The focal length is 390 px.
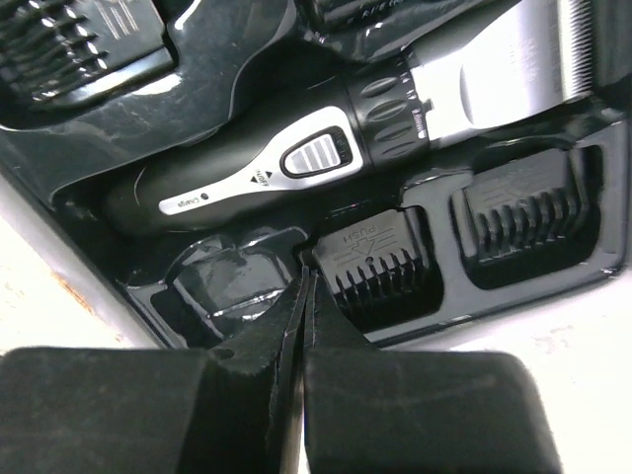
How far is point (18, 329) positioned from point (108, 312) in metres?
0.134

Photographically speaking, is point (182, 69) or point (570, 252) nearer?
point (182, 69)

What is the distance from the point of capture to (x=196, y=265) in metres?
0.155

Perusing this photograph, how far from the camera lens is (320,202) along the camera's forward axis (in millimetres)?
143

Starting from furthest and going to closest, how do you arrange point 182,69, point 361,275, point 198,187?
point 361,275
point 198,187
point 182,69

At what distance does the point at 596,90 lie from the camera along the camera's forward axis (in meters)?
0.127

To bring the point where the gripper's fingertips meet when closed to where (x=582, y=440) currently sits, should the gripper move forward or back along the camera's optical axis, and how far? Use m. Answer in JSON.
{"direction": "forward", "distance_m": 0.175}

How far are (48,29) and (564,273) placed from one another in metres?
0.192

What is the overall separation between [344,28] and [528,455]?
11.1 centimetres

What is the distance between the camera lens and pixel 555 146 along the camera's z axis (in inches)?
5.23

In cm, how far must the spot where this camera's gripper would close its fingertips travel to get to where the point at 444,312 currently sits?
5.9

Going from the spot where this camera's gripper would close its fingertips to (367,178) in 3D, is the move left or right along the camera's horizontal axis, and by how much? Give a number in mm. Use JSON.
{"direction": "right", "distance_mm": 21}

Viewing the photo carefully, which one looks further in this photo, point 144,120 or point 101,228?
point 101,228

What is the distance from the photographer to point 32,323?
0.759 feet

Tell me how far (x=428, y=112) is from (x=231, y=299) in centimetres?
10.6

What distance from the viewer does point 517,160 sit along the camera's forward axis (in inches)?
5.33

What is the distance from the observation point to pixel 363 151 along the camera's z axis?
0.415ft

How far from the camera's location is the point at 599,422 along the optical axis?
31.0 centimetres

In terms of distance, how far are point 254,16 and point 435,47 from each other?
0.053 m

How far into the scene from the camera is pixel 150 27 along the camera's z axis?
0.109 meters

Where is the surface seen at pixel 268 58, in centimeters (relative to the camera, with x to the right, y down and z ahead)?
(-1.6, -5.1, 11.2)

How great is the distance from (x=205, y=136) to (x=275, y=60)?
1.25 inches

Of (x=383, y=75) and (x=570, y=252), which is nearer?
(x=383, y=75)

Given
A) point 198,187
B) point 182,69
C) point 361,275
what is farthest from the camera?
point 361,275

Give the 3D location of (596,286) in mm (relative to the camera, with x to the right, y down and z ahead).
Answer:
(109, 21, 154)

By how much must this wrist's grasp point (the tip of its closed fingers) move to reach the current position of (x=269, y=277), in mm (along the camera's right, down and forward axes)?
(-16, -1, 5)

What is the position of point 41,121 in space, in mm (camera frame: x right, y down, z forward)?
(-86, -34, 117)
